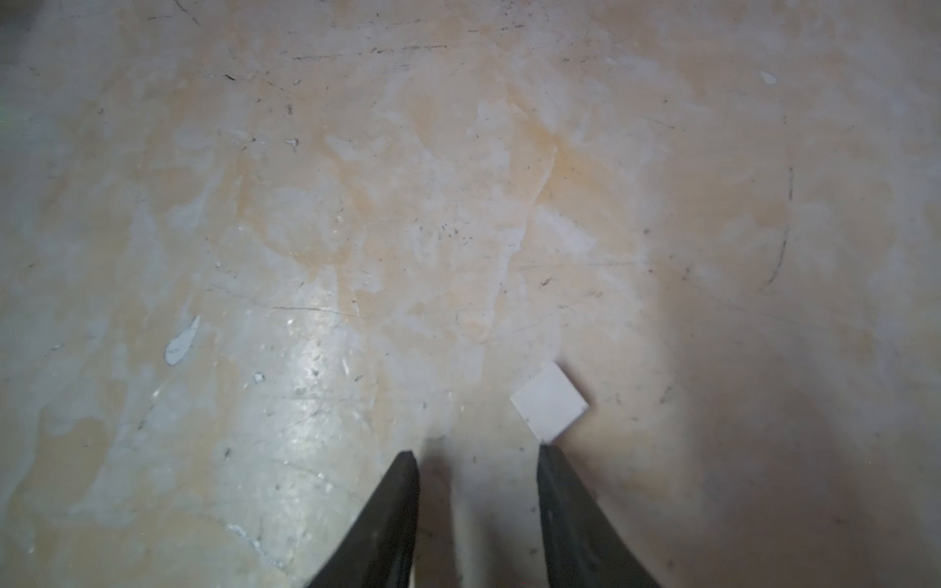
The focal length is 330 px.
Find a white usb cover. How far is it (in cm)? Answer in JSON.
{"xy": [550, 405], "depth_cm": 10.5}
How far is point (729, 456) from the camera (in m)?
0.10
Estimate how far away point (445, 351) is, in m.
0.11
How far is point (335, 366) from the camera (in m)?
0.11
